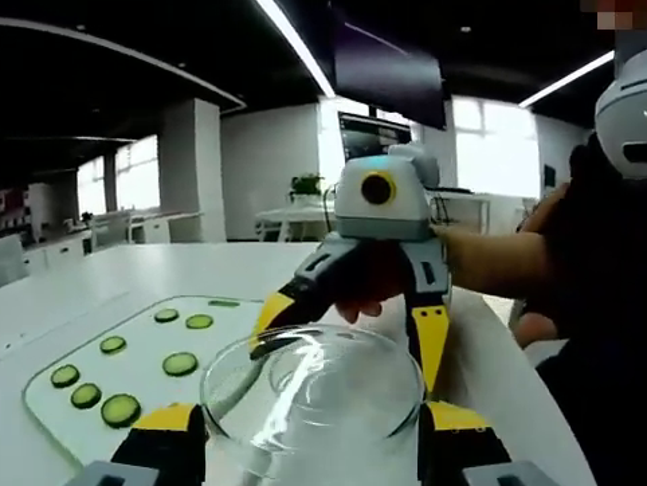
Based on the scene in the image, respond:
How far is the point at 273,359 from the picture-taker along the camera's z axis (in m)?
0.150

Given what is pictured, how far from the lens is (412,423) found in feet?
0.334

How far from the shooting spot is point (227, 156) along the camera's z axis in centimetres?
490.3

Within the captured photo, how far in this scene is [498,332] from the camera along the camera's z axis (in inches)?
10.00

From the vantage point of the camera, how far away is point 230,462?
119 millimetres

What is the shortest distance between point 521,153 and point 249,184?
485.6 centimetres

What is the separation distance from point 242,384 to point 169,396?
0.288ft

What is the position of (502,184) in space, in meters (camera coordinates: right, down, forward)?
(3.009, -1.041, 4.025)

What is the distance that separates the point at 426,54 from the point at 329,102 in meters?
3.820

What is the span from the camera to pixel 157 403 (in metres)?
0.153

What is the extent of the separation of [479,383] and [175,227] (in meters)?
3.824

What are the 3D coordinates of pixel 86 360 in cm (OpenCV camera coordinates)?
(-23.4, 11.0, 18.8)

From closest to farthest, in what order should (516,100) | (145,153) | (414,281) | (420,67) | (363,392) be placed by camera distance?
(363,392) → (414,281) → (420,67) → (516,100) → (145,153)

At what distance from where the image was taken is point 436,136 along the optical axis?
13.767 ft

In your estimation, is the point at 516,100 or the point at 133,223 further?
the point at 516,100

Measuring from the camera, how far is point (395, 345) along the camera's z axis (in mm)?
147

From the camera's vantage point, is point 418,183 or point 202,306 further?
point 202,306

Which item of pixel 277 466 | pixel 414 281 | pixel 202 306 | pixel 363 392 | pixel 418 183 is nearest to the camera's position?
pixel 277 466

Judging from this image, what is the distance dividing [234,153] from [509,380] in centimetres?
532.1

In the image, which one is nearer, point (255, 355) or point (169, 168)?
point (255, 355)

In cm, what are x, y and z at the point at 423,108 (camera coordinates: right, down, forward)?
(38.2, -52.0, 95.2)

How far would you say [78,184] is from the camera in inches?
178.69

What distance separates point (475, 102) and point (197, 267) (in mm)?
5070
